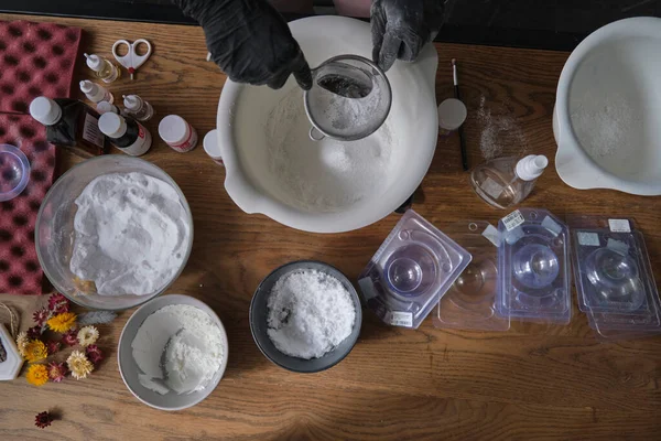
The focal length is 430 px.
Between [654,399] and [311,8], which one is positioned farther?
[311,8]

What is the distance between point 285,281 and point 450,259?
1.07ft

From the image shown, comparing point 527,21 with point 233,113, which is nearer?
point 233,113

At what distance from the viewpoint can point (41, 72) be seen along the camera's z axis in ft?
2.89

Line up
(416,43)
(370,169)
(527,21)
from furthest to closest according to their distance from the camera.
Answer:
(527,21), (370,169), (416,43)

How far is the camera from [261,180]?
732mm

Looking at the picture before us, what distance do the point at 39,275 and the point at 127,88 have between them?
1.36 ft

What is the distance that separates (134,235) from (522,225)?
0.76 metres

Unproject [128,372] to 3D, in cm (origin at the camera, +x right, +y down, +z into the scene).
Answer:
(-36, 27, 76)

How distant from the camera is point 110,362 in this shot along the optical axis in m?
0.83

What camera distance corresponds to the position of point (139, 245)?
82cm

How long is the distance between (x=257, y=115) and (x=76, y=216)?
415 millimetres

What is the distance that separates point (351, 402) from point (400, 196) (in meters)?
0.41

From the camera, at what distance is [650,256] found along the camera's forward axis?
0.84 meters

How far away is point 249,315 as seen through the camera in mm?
794

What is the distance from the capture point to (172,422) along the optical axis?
813 millimetres

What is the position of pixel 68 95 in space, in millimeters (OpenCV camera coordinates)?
(-537, -257, 874)

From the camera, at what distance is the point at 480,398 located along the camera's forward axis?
2.67 ft

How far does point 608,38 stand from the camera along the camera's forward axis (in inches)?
29.6

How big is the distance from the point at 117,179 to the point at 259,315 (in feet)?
1.30

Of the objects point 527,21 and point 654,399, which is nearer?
point 654,399

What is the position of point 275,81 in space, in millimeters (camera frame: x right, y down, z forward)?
(-81, -206, 630)

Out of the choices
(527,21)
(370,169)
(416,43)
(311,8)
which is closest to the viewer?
(416,43)
